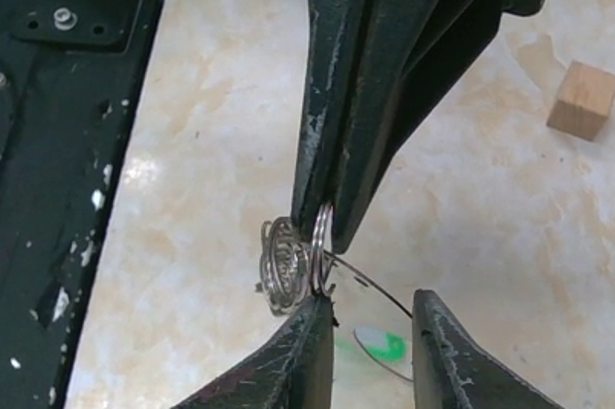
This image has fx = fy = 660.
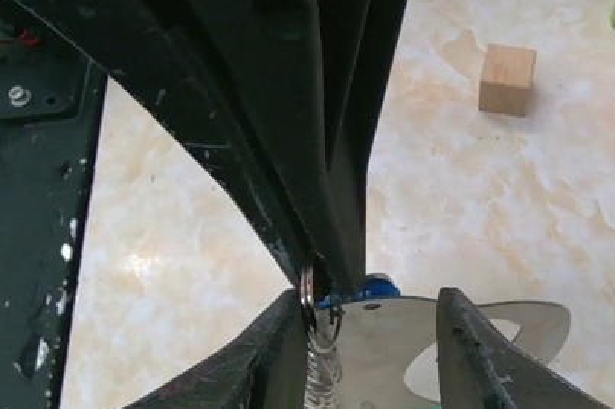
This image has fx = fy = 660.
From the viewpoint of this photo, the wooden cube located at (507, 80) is 392mm away.
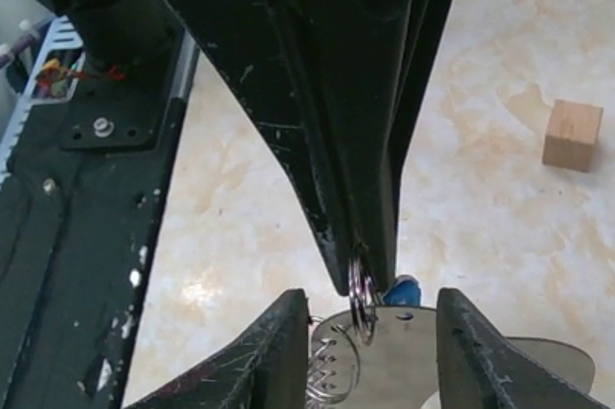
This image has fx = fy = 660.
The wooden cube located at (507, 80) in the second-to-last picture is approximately 30mm in width.
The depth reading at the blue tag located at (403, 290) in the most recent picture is 166mm.
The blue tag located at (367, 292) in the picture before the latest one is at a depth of 157mm.
